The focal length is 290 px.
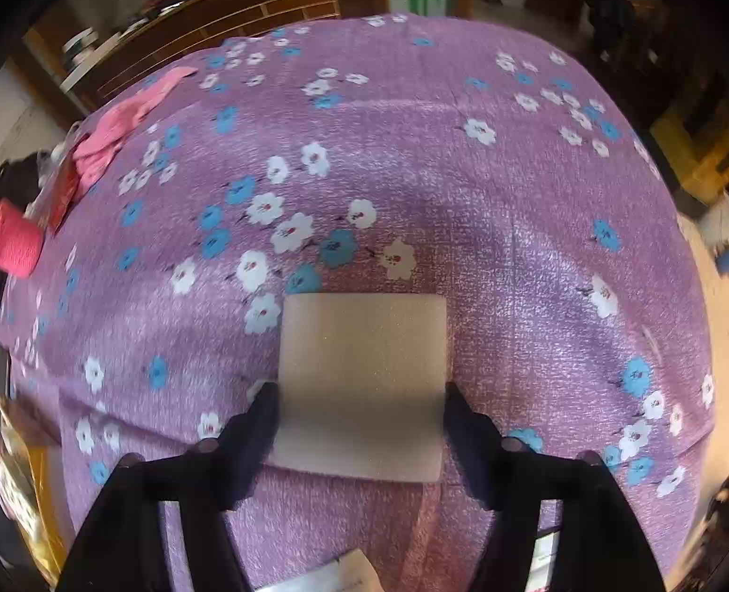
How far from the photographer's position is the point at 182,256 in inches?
5.92

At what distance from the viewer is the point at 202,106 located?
199 millimetres

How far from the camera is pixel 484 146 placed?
157mm

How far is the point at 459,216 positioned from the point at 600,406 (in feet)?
0.411

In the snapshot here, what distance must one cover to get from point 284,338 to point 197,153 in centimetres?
17.4

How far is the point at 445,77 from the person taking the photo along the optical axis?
187mm

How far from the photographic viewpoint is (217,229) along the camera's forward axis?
0.153 meters

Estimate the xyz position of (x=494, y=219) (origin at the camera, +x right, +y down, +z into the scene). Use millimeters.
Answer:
(68, -41, 137)

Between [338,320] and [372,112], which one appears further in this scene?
[372,112]

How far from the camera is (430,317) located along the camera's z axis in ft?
0.374

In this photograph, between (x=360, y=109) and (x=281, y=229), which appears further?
(x=360, y=109)

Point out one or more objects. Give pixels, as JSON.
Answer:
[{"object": "pink cloth", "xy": [120, 125]}]

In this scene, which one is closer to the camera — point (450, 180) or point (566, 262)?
point (566, 262)

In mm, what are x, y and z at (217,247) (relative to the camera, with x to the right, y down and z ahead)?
(-84, -28, 149)

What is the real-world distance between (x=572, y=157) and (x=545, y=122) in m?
0.039

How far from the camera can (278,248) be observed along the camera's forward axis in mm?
145

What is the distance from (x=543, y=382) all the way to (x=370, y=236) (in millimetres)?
110

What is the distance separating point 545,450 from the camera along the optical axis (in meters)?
0.102
